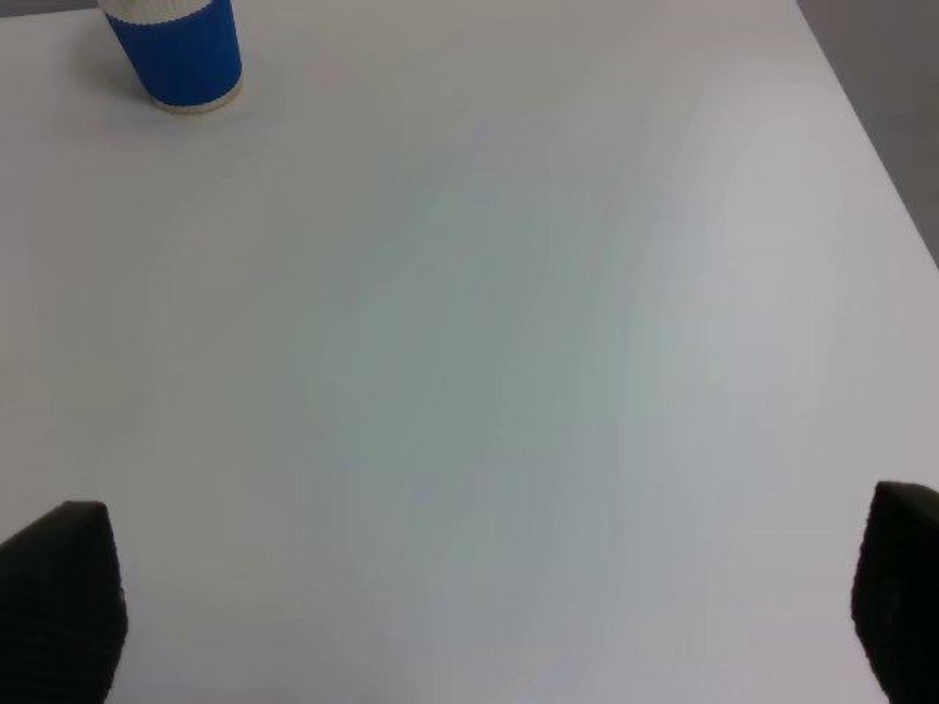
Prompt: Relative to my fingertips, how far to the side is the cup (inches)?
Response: left 6.2 inches

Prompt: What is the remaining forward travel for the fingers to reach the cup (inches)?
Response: ~15.7 inches

